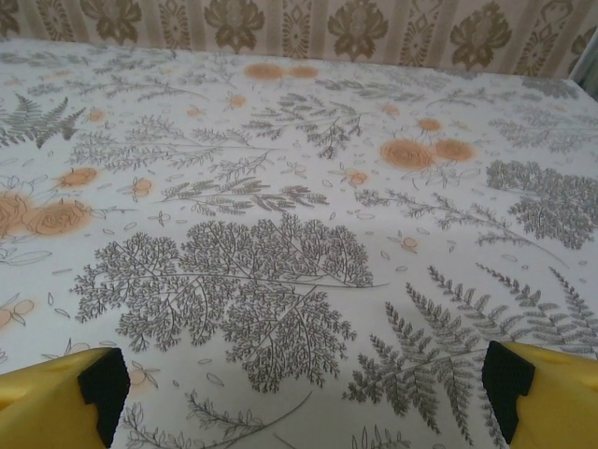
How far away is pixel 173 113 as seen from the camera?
12.08 inches

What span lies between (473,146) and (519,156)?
36 millimetres

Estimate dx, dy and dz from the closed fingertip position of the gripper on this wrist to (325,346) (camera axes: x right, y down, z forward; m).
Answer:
(0.010, 0.021, 0.077)

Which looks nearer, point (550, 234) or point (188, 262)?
point (188, 262)

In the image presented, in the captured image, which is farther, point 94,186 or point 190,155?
point 190,155

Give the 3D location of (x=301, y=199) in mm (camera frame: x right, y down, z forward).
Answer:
(0, -16, 240)

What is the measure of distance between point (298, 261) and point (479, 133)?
21.2cm

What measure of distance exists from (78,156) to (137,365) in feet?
0.57

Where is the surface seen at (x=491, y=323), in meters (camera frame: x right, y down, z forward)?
(0.096, 0.050, 0.183)

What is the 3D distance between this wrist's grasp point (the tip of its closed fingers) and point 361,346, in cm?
8.5

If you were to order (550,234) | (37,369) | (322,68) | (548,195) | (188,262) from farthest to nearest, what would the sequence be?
(322,68) > (548,195) > (550,234) > (188,262) > (37,369)

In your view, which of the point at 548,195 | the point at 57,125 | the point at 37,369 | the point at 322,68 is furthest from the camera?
the point at 322,68

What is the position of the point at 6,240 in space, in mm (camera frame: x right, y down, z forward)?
(-166, 9, 203)

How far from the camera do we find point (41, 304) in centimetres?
17.7

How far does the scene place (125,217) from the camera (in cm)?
22.1

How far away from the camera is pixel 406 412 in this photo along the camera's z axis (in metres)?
0.15

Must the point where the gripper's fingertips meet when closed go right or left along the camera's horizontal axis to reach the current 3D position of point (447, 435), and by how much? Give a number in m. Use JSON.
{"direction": "right", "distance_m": 0.058}

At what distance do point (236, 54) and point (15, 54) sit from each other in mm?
229

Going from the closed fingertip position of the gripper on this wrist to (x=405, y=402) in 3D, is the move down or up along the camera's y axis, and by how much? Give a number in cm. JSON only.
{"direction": "down", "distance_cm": 4.0}

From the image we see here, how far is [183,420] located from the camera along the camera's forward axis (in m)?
0.14

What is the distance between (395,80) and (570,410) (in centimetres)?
36.1

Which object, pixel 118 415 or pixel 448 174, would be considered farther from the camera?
pixel 448 174

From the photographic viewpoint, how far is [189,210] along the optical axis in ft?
0.75

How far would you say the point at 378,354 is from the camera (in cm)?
16.8

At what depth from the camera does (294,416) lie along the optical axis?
0.15m

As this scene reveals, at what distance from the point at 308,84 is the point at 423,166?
15.2 cm

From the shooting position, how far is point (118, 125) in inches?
11.40
